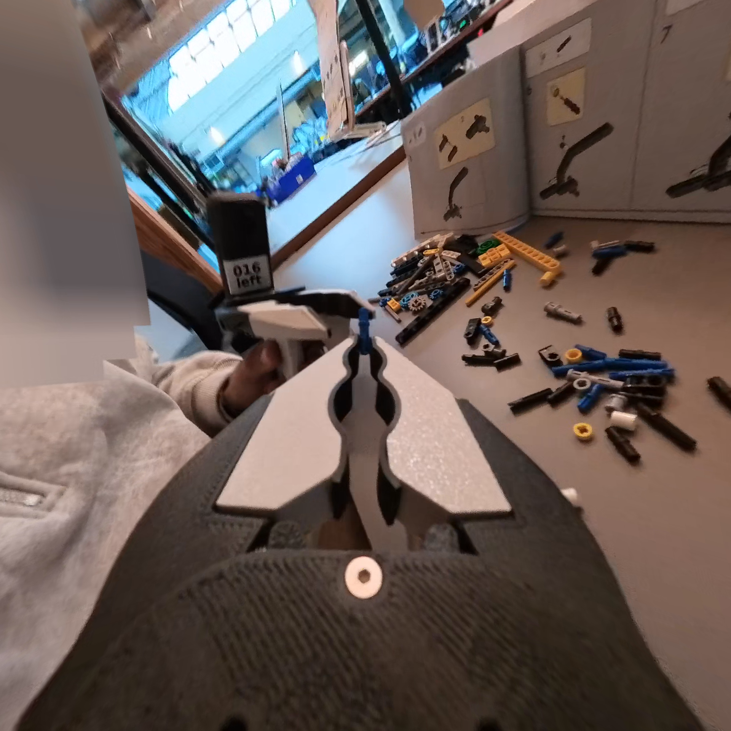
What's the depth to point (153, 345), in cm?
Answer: 379.5 centimetres
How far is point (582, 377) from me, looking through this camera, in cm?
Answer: 16.2 centimetres
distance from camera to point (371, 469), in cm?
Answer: 21.0 centimetres
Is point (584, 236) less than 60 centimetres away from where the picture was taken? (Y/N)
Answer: Y
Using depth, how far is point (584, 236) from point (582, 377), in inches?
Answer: 5.7 inches
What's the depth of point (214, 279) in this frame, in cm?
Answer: 181.6 centimetres
